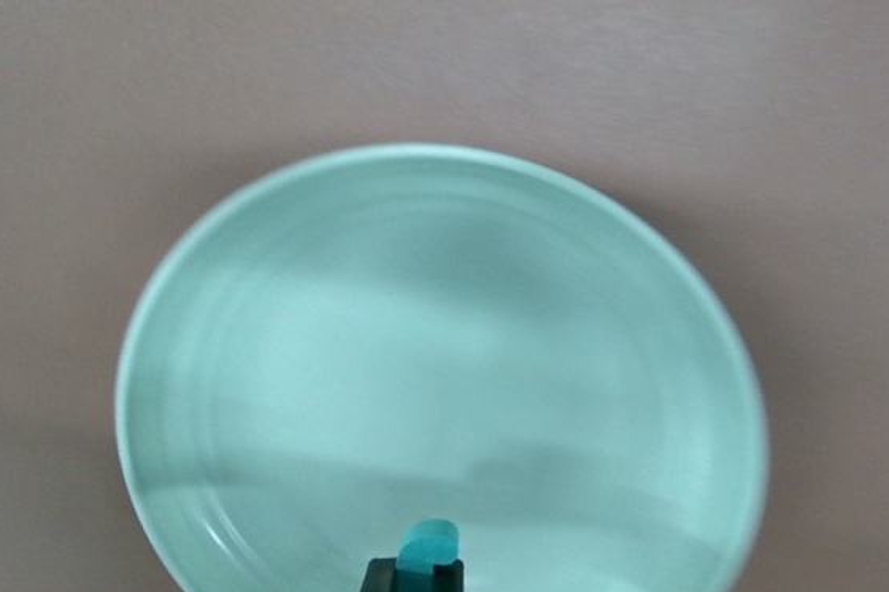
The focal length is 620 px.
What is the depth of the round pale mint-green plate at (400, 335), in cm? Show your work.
Physical size ≈ 18.8 cm
Edges: (118, 394), (762, 413)
Size in the image = √((762 − 118)² + (413 − 394)²) = 644 px
Depth = focal length × physical size / size in the image = 620 × 18.8 / 644 = 18.1 cm
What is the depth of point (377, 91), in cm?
17.4
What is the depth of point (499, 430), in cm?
20.2
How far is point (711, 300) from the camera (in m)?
0.159
